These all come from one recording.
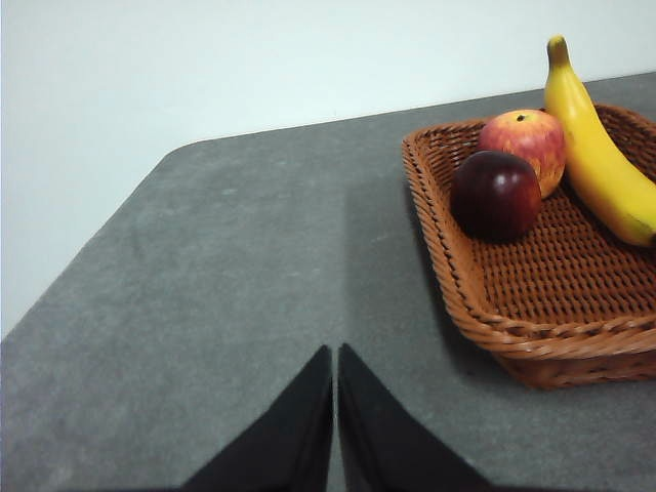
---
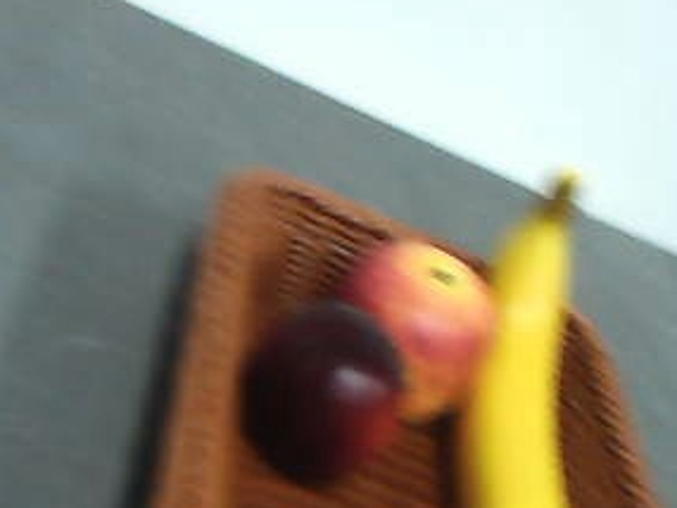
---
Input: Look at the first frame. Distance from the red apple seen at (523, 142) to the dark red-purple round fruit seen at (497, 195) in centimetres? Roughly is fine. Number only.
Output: 6
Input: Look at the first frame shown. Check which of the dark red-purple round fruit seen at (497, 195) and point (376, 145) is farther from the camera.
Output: point (376, 145)
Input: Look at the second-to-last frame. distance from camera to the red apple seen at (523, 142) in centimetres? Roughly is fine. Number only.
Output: 36
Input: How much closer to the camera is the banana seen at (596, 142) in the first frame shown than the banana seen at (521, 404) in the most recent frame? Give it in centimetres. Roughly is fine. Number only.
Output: 9
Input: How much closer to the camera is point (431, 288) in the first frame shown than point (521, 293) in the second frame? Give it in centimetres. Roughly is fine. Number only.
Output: 13
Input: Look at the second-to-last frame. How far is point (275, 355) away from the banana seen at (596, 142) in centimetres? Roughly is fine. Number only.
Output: 29
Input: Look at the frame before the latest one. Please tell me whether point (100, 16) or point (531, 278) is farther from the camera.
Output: point (100, 16)
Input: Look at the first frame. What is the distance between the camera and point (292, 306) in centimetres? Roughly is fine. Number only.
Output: 35
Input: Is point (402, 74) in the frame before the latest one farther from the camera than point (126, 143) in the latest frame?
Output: yes
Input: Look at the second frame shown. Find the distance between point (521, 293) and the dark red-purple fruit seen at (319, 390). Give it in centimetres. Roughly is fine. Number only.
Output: 12
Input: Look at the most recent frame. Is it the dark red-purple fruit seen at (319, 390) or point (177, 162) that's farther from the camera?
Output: point (177, 162)
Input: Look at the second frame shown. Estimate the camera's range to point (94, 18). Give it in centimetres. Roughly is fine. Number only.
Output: 70
